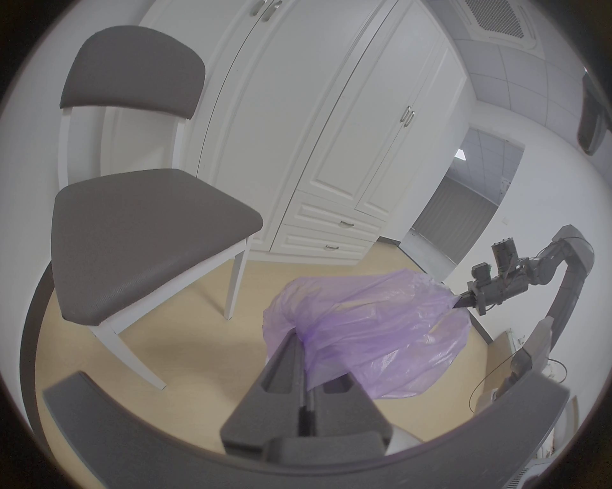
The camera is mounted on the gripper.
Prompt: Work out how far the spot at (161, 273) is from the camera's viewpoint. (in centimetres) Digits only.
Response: 15.2

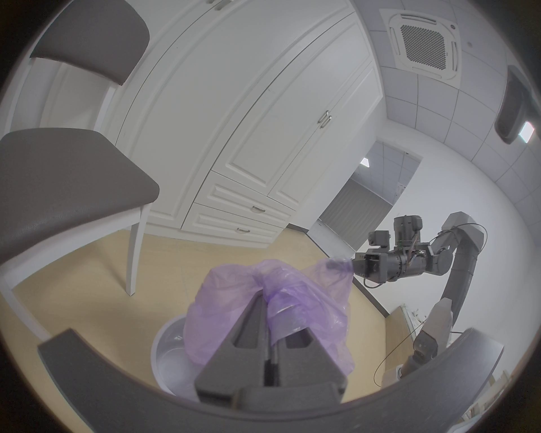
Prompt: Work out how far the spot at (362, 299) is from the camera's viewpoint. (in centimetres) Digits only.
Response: 170.2

